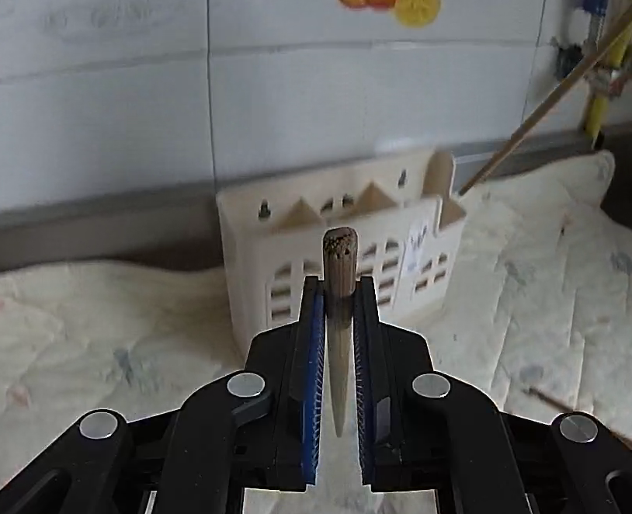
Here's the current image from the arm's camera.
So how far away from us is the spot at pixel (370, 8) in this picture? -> roughly 34.4 cm
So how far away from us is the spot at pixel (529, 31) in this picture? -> roughly 40.7 cm
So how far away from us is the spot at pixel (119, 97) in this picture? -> roughly 32.3 cm
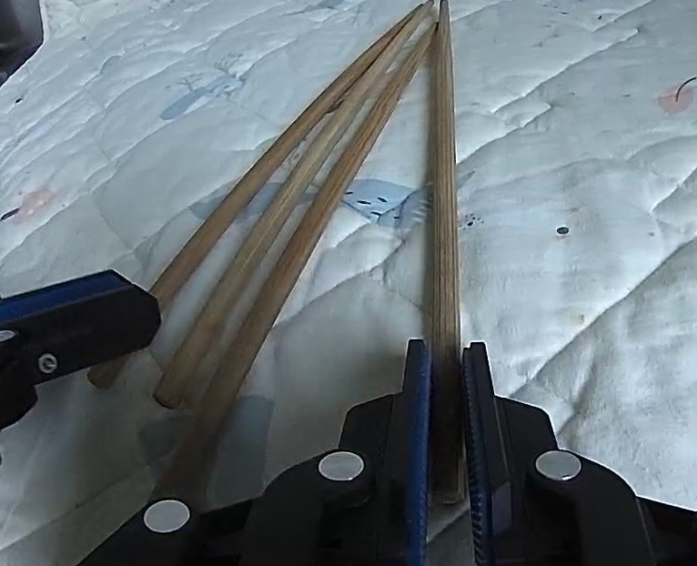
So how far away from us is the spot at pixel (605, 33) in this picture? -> roughly 21.1 cm
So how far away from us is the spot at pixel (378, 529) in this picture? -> roughly 7.4 cm
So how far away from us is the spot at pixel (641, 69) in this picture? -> roughly 18.6 cm
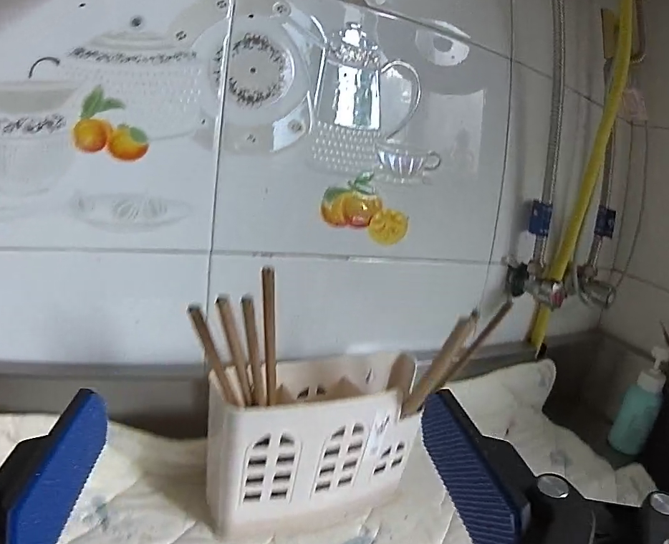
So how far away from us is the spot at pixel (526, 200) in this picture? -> roughly 52.4 cm
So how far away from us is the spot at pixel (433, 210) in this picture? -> roughly 46.5 cm
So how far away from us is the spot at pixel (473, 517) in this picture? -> roughly 8.2 cm
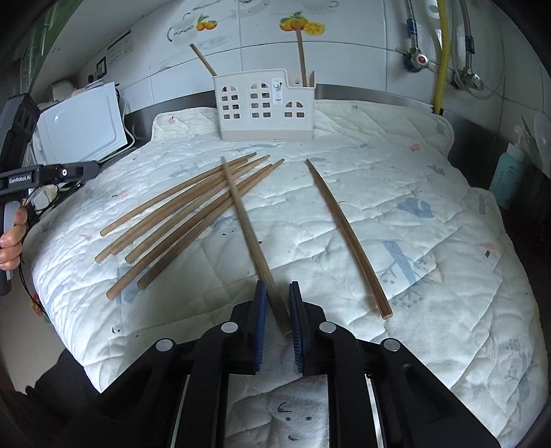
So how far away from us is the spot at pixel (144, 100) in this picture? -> roughly 50.5 cm
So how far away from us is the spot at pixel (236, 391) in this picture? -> roughly 8.3 cm
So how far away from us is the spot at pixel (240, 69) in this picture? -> roughly 39.5 cm
